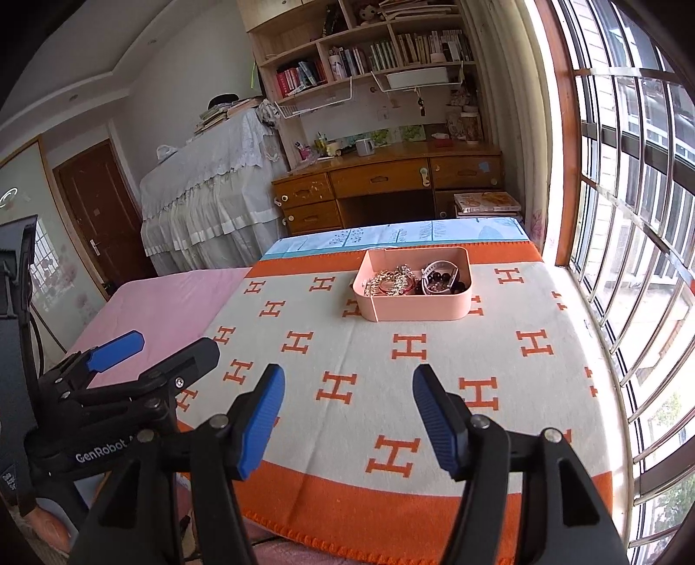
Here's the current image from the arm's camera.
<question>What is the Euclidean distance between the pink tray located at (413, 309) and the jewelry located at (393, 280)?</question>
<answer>around 9 centimeters</answer>
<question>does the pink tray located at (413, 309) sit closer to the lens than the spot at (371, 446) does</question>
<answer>no</answer>
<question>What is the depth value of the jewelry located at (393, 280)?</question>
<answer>around 44 centimeters</answer>
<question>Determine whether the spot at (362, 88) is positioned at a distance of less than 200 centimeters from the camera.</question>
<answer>yes</answer>
